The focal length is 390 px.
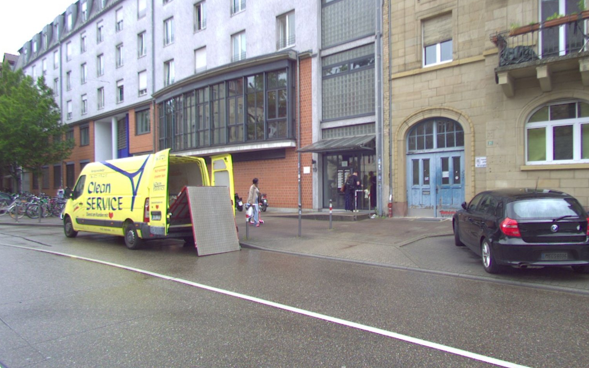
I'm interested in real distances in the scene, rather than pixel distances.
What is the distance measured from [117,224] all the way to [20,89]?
1434 inches

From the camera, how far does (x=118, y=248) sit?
11.0m

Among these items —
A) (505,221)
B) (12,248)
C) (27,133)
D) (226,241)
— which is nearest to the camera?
(505,221)

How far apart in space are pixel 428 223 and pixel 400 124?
13.2 feet

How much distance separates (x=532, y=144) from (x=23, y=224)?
21.1 metres

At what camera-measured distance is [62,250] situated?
10555 millimetres

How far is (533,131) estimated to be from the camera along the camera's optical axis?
39.1 ft

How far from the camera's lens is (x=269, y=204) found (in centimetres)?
1983

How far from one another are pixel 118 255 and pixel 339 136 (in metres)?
10.2

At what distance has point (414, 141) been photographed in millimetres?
16138

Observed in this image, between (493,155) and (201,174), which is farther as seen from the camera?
(493,155)

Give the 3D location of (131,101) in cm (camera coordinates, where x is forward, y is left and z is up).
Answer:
(3010, 1226, 609)

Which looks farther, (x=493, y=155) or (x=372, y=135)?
(x=372, y=135)

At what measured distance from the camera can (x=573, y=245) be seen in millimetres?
5766

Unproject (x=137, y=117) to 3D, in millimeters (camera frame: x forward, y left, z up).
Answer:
(29869, 11748, 4887)

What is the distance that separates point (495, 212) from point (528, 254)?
63.5 inches

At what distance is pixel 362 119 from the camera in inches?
643

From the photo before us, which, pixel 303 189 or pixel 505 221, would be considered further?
pixel 303 189

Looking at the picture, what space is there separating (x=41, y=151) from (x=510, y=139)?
1372 inches

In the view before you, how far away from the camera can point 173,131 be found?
2447cm

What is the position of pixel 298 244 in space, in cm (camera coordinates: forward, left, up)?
(1030, -11, -156)

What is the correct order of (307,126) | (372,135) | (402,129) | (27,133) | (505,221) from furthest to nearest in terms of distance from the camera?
(27,133) → (307,126) → (372,135) → (402,129) → (505,221)

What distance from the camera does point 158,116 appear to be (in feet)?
89.9
